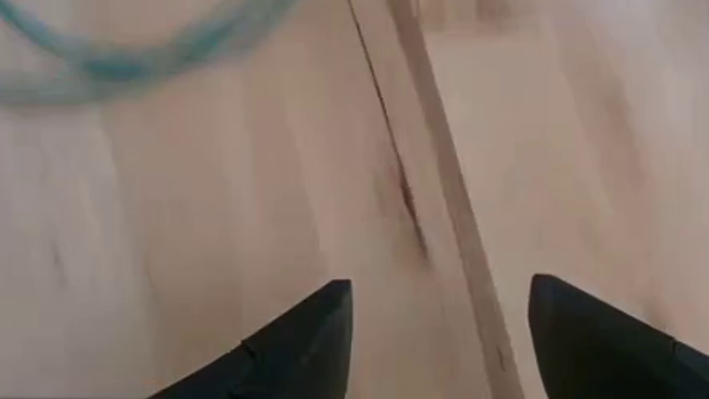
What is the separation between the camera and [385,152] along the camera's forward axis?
0.15 metres

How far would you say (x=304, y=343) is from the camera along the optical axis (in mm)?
74

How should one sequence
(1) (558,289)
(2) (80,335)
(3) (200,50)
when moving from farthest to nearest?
(3) (200,50)
(2) (80,335)
(1) (558,289)

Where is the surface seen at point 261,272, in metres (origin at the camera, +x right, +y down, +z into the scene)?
(-0.023, 0.018, 0.132)

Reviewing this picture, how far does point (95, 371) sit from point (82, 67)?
7.3 centimetres

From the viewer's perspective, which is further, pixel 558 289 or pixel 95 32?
pixel 95 32

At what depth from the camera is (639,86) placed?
0.17 metres

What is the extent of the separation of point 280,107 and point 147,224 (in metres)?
0.04

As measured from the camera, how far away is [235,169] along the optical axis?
0.14 meters

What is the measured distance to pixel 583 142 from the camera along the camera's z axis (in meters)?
0.16

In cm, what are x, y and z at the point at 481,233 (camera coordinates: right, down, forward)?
(3.7, 1.0, 14.7)

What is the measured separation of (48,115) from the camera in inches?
5.11

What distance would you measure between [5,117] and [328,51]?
8.0 cm

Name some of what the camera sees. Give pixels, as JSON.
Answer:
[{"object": "teal wire", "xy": [109, 55]}]

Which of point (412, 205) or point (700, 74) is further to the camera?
point (700, 74)

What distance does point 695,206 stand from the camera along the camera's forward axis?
166 mm

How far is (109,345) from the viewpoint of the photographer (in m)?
0.12

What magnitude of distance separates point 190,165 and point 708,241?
0.17m
